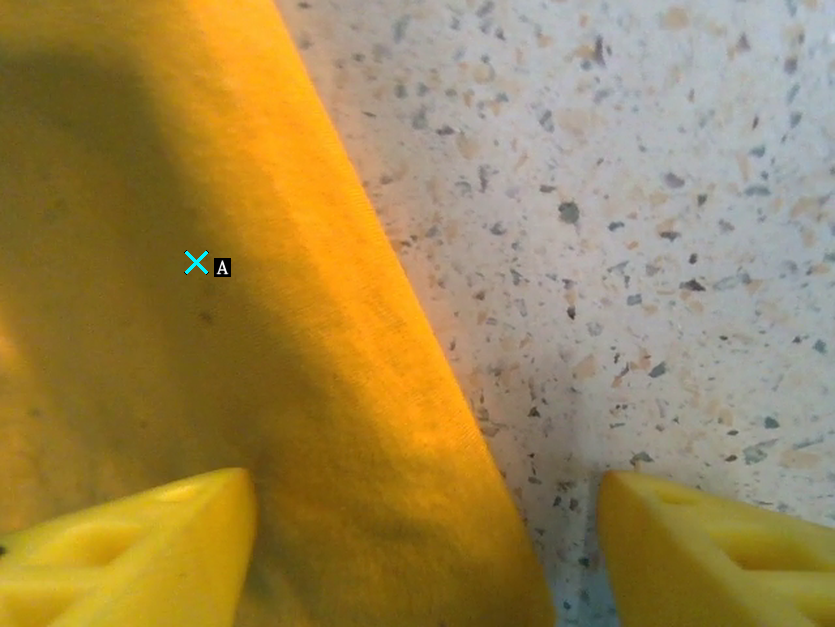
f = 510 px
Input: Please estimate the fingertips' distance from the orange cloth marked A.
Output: 6.2 cm
